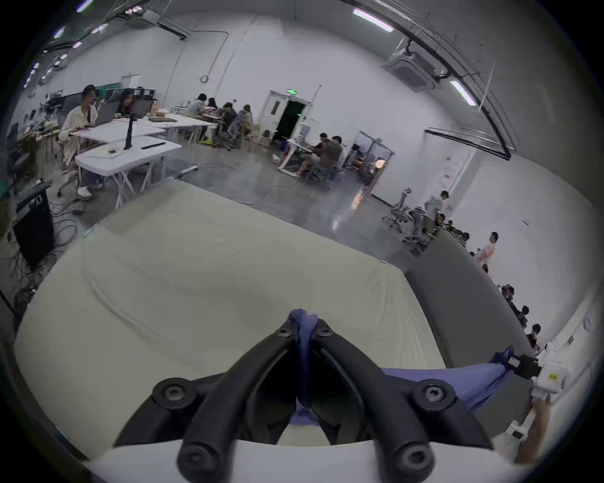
Work out whether the spot at pixel <203, 104> or the spot at pixel <357, 275> is the more distant one.
[A] the spot at pixel <203, 104> [B] the spot at pixel <357, 275>
A
Work out whether the spot at pixel <296, 236> or the spot at pixel <206, 310> is the more distant one.
[A] the spot at pixel <296, 236> [B] the spot at pixel <206, 310>
A
Work out whether the spot at pixel <411, 172> or the spot at pixel <307, 246> is the more distant one.
[A] the spot at pixel <411, 172> [B] the spot at pixel <307, 246>
A
Depth reading at the spot at pixel <390, 283>?
[A] 677 millimeters [B] 1157 millimeters
B
What's the distance between the spot at pixel <203, 104> and the spot at pixel <296, 236>?
[A] 6636 millimeters [B] 3031 millimeters [C] 2049 millimeters [D] 4485 millimeters
D
What's the straight distance from the spot at pixel <390, 283> over to the spot at pixel <307, 246>?
[A] 1098 millimeters [B] 3105 millimeters [C] 653 millimeters [D] 1847 millimeters
C
